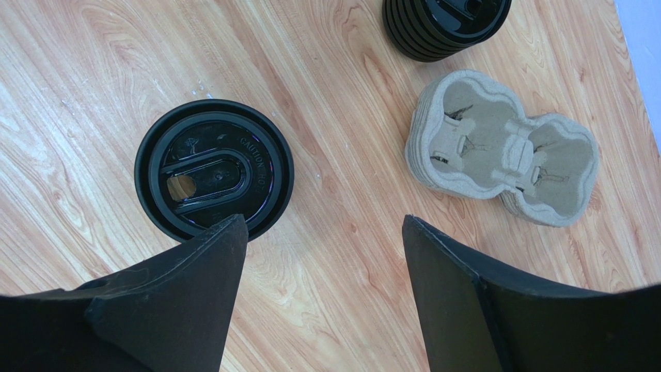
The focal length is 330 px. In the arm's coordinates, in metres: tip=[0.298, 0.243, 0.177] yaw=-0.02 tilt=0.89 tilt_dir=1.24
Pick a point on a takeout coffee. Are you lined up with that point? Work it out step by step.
Takeout coffee: pixel (214, 178)
Where the gripper would land if lowered vertically: (291, 208)
Error right in the image ~ -0.045 m
Error up in the image ~ 0.019 m
Image right, in the arm's axes = (cos(yaw), sin(yaw)) = (cos(-0.02), sin(-0.02)) = (1.000, -0.020)
Image up, in the arm's axes = (-sin(yaw), cos(yaw)) = (0.020, 1.000)
Move = error right * image right + error up * image up = -0.045 * (1.000, -0.020) + 0.019 * (0.020, 1.000) = (-0.045, 0.020) m
New position = tip + move = (0.298, 0.243) + (-0.045, 0.020) = (0.253, 0.263) m
Length of the move = sqrt((-0.045)**2 + 0.020**2) = 0.049 m
Lined up (within 0.02 m)? 0.049 >= 0.02, so no
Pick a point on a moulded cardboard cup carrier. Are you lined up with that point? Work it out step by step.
Moulded cardboard cup carrier: pixel (504, 148)
Where the gripper would land if lowered vertically: (291, 208)
Error right in the image ~ 0.209 m
Error up in the image ~ 0.042 m
Image right, in the arm's axes = (cos(yaw), sin(yaw)) = (cos(-0.02), sin(-0.02)) = (1.000, -0.020)
Image up, in the arm's axes = (-sin(yaw), cos(yaw)) = (0.020, 1.000)
Move = error right * image right + error up * image up = 0.209 * (1.000, -0.020) + 0.042 * (0.020, 1.000) = (0.210, 0.038) m
New position = tip + move = (0.298, 0.243) + (0.210, 0.038) = (0.508, 0.281) m
Length of the move = sqrt(0.210**2 + 0.038**2) = 0.213 m
Lined up (within 0.02 m)? 0.213 >= 0.02, so no
